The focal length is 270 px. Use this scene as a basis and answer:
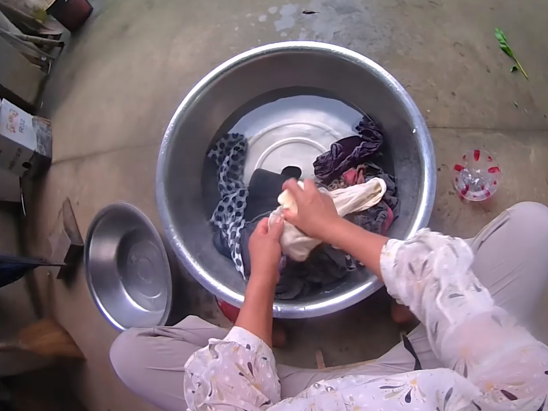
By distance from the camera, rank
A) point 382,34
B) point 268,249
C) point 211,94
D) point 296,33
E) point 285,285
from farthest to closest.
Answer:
point 296,33
point 382,34
point 211,94
point 285,285
point 268,249

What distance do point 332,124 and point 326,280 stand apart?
43.0cm

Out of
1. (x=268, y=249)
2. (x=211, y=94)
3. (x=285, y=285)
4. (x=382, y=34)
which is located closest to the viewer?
(x=268, y=249)

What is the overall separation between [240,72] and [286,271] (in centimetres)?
51.4

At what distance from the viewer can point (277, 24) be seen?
871 millimetres

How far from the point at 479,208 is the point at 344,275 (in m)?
0.483

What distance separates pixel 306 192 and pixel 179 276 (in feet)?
1.701

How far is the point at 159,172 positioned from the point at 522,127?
1197 mm

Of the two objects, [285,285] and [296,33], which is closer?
[285,285]

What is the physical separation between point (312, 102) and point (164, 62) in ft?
2.267

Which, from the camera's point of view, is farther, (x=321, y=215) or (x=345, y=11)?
(x=345, y=11)

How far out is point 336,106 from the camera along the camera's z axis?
73.5 cm

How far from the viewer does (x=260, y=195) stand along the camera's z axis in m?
0.722

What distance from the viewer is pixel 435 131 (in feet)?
2.281

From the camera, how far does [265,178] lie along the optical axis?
0.741 m

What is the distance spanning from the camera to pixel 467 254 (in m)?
0.275

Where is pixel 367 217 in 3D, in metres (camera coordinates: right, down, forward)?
(0.210, 0.030, 0.577)

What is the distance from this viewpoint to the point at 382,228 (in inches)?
23.69

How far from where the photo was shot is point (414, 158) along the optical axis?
555mm

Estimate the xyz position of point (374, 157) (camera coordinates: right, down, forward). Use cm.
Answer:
(27.7, -13.0, 69.1)

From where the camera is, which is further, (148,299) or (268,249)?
(148,299)

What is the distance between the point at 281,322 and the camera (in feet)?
2.202

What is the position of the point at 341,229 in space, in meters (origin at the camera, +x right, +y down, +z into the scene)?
(0.115, 0.042, 0.449)
